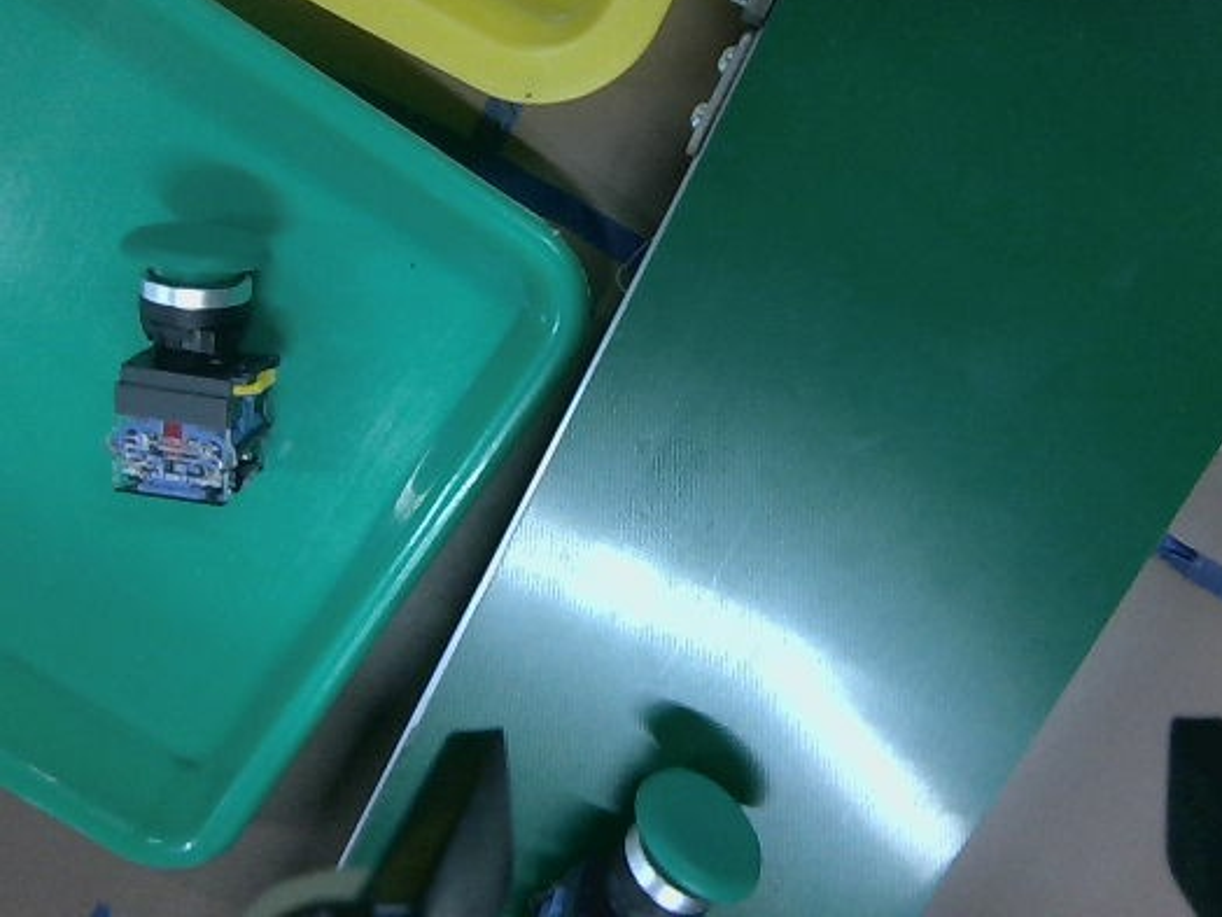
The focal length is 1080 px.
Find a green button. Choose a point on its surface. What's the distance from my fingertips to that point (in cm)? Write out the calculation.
Where the fingertips would meet: pixel (830, 747), depth ~ 16.0 cm
Green button: pixel (696, 834), depth ~ 28.2 cm
Forward = object depth - fingertip depth = 28.2 - 16.0 = 12.2 cm
Right of the fingertips ~ -2.6 cm
Down from the fingertips ~ 6.6 cm
Total distance = sqrt(forward**2 + right**2 + down**2) = sqrt(12.2**2 + (-2.6)**2 + 6.6**2) = 14.1 cm
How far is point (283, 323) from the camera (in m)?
0.336
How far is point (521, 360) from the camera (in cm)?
32.0
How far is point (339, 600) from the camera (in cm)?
34.7
